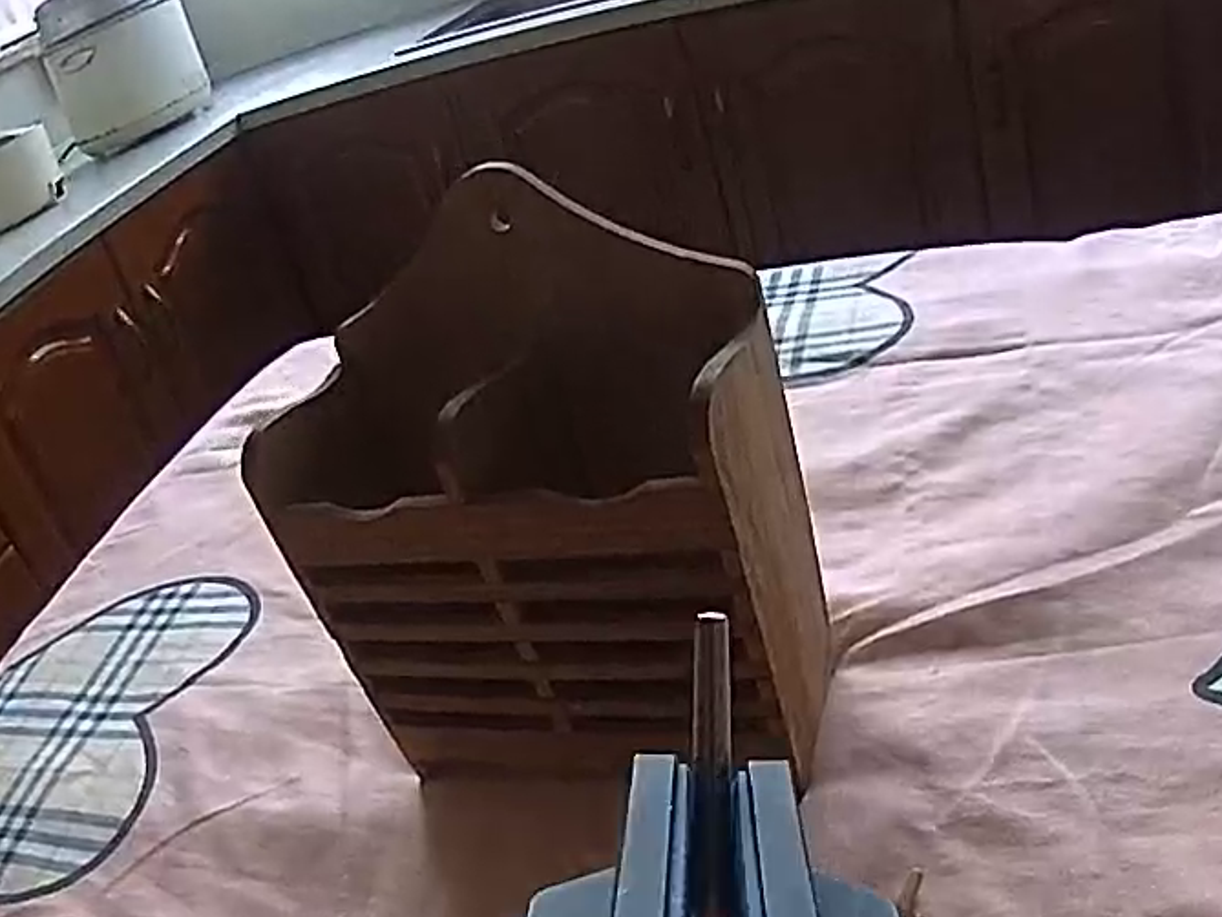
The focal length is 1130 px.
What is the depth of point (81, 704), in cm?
46.6
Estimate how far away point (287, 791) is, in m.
0.387
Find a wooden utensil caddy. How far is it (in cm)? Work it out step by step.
Location: (545, 452)
Endpoints: (243, 470), (799, 470)
Apparent size = 799 - 243 = 556 px
Real size ≈ 16.6 cm
Depth = focal length · real size / apparent size = 1130 · 16.6 / 556 = 33.7 cm
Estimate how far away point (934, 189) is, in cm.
145.8
